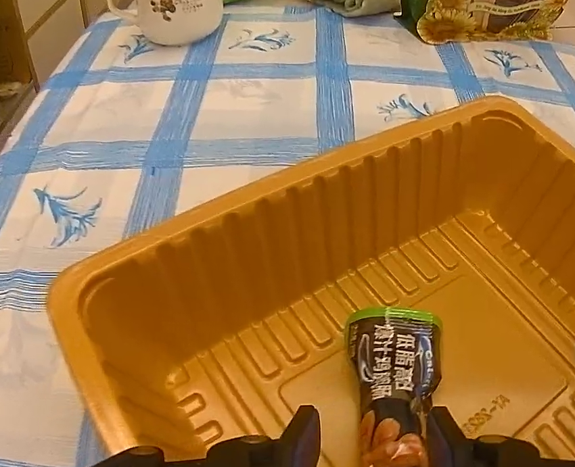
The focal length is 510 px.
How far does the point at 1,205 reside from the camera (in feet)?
1.018

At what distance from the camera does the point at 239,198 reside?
218mm

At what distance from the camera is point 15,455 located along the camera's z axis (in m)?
0.201

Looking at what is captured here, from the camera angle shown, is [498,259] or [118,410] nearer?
[118,410]

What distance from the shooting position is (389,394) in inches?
7.86

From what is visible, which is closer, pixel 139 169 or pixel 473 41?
pixel 139 169

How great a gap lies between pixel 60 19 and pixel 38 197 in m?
0.985

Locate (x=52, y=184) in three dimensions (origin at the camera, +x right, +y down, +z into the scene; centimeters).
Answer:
(-16.3, -3.7, 32.1)

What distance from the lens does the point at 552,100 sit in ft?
1.326

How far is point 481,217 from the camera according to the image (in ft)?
0.980

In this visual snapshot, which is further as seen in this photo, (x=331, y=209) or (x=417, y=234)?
(x=417, y=234)

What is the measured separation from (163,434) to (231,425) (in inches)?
1.65

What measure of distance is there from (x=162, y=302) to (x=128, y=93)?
24.0 cm

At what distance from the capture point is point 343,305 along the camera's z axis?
25.7cm

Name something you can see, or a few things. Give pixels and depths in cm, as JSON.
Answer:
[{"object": "ribbed orange plastic tray", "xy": [280, 244], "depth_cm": 23.6}, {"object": "green top seal", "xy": [395, 314], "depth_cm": 22.5}]

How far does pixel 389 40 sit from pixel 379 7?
4.9cm

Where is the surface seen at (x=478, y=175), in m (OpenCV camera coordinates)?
(0.114, -0.037, 0.288)

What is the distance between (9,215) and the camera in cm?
30.3
